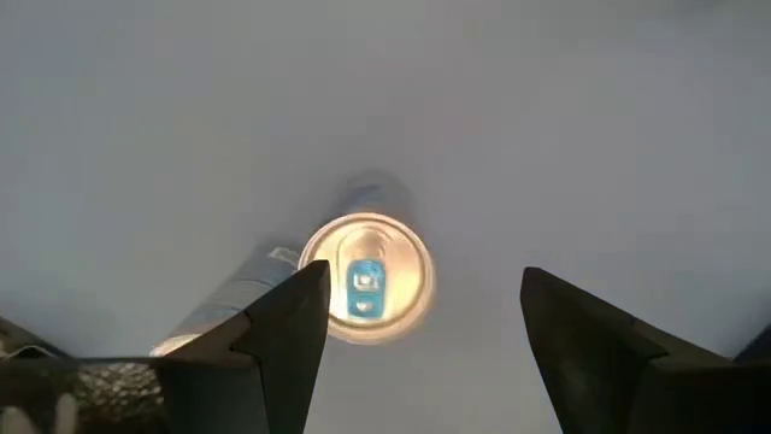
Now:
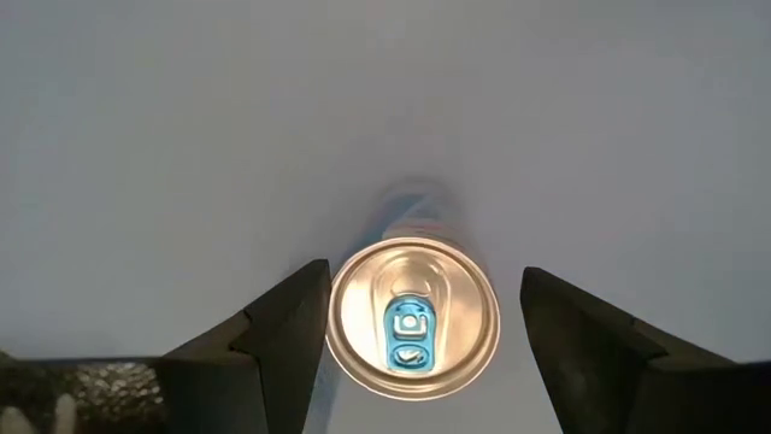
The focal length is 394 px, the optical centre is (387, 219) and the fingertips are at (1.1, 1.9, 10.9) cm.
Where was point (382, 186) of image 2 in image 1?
[343, 176]
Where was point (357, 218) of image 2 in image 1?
[318, 199]
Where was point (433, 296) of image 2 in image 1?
[384, 259]
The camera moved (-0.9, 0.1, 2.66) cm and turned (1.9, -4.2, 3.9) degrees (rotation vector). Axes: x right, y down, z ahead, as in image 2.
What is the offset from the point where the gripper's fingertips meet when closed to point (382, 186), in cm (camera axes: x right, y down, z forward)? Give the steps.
In image 1: (343, 176)
Lens distortion: small, but the shift is too small to rely on once the turn is undone
Depth by eye: about 25.8 cm
Right of the camera = (x - centre x) * depth / focal length = (382 - 387) * 25.8 / 394 = -0.3 cm
Down from the camera = (y - centre y) * depth / focal length = (186 - 219) * 25.8 / 394 = -2.2 cm
Offset = (right, down, depth) - fingertips = (-0.3, -2.2, 25.8) - (1.1, 1.9, 10.9) = (-1.4, -4.1, 14.9) cm
Between the fingers? no
